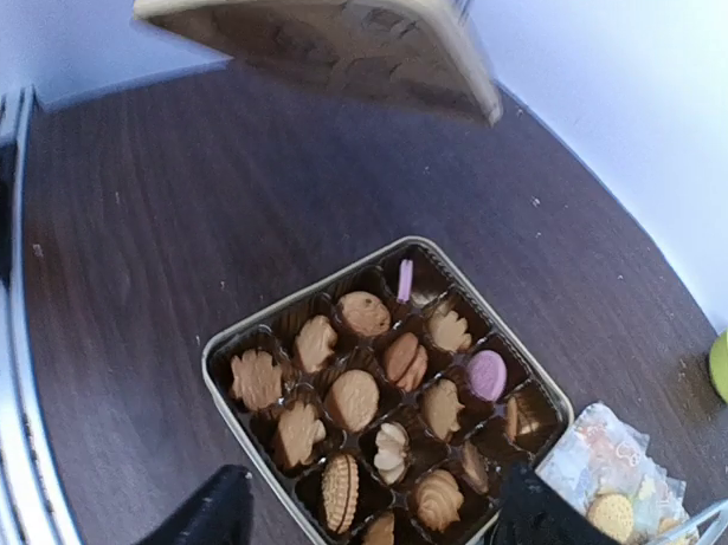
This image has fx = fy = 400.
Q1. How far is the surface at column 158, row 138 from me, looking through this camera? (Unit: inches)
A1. 14.3

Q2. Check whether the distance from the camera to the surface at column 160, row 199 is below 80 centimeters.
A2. yes

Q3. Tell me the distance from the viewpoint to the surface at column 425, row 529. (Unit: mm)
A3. 195

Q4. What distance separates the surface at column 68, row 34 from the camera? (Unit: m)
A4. 0.350

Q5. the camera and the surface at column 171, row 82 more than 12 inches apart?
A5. yes

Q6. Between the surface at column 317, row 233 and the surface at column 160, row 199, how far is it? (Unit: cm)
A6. 14.7

